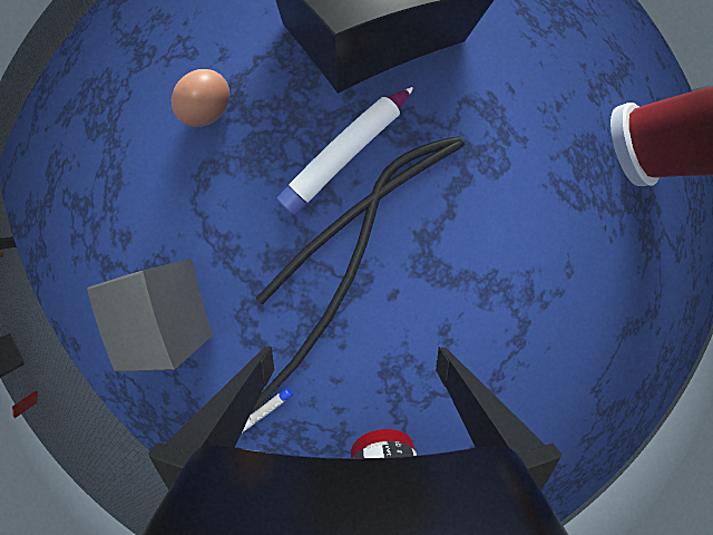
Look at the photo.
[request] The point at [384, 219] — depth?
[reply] approx. 173 millimetres
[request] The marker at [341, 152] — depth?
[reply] approx. 151 millimetres
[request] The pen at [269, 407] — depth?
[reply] approx. 182 millimetres
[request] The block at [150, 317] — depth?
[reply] approx. 118 millimetres
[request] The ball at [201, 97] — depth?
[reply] approx. 123 millimetres
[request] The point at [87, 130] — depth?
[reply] approx. 148 millimetres
